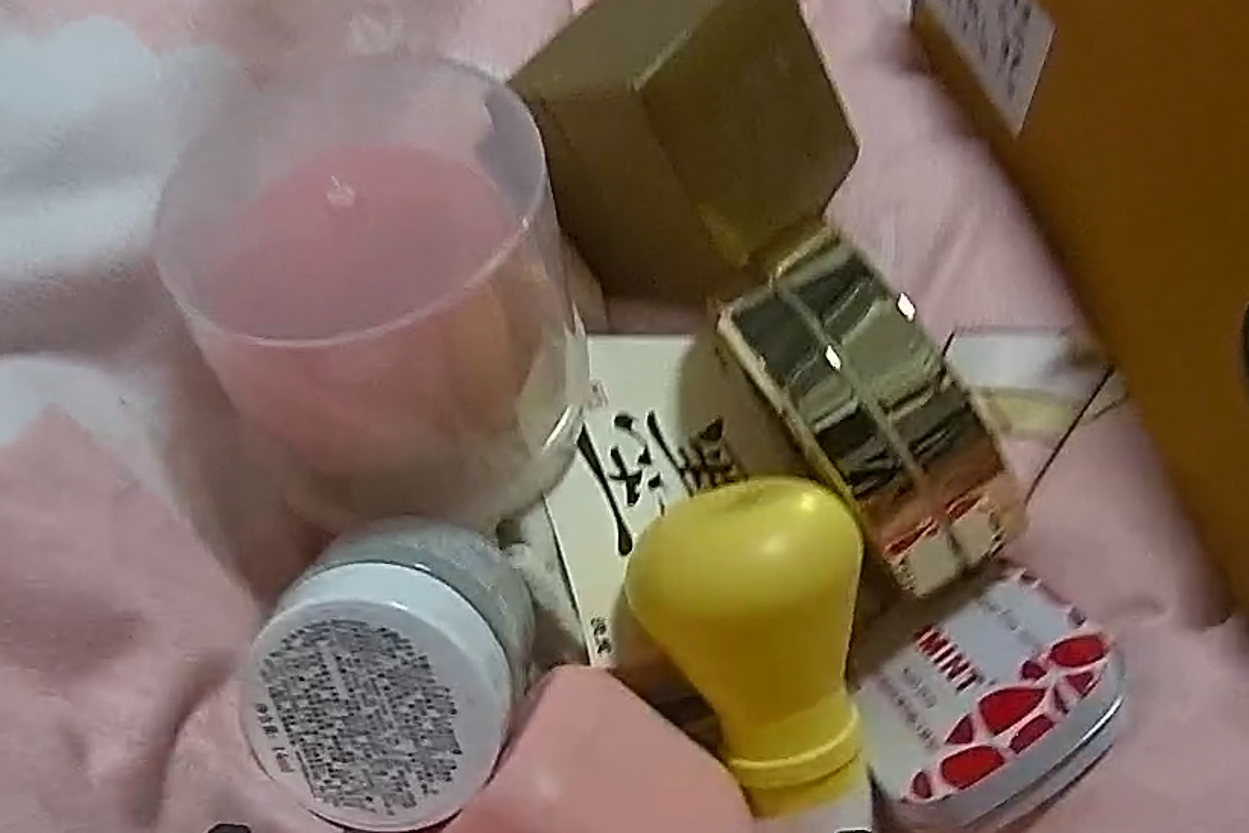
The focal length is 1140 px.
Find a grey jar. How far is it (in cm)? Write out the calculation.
Location: (383, 695)
Edge pixels: (316, 814), (468, 529)
Size in the image = sqrt((468 - 316)^2 + (814 - 529)^2) = 323 px
Actual size ≈ 4.9 cm
Depth = focal length * actual size / size in the image = 1140 * 4.9 / 323 = 17.3 cm
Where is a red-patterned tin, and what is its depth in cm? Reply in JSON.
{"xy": [991, 710], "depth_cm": 18.2}
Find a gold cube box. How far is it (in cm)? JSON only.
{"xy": [687, 133], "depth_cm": 20.7}
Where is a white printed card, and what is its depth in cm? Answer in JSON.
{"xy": [657, 467], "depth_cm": 20.7}
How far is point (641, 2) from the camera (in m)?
0.221
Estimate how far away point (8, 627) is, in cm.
13.4
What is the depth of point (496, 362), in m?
0.166
